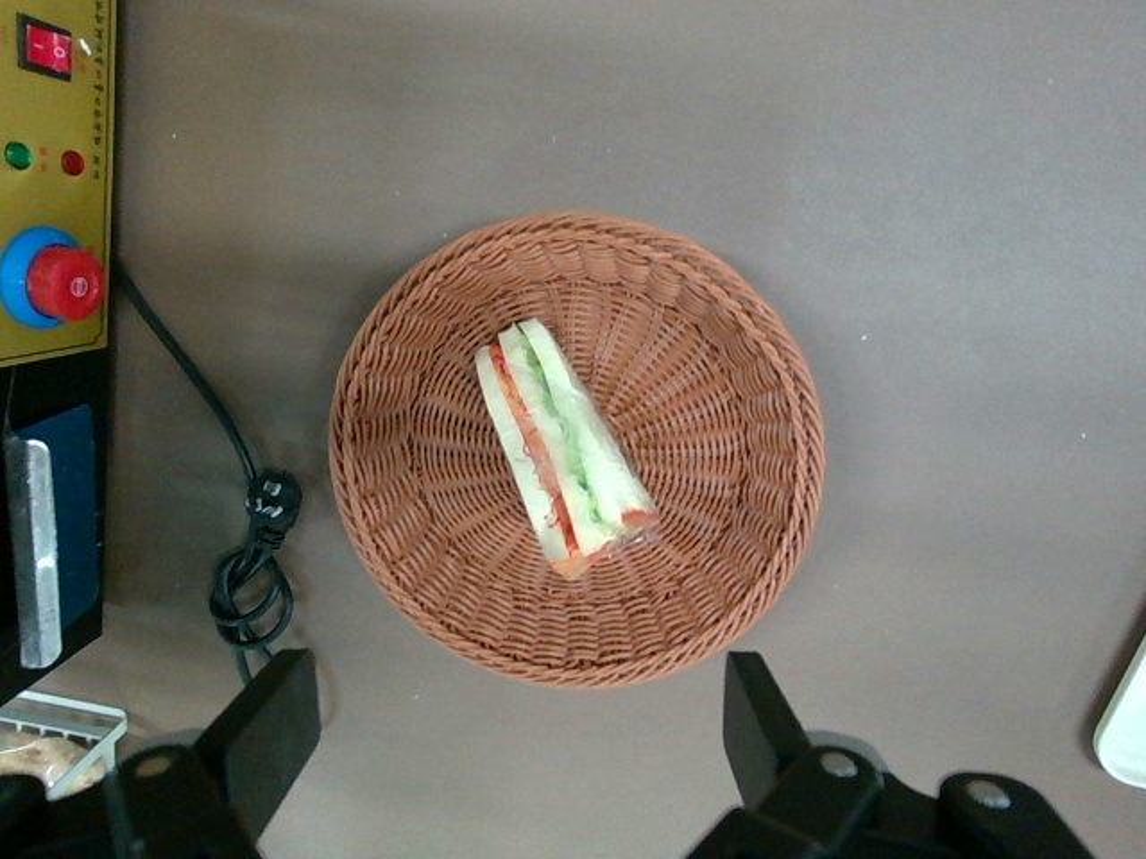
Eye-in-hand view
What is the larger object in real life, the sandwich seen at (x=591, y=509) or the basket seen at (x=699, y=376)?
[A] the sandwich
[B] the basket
B
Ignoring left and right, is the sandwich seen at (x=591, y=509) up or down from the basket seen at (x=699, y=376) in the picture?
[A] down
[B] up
A
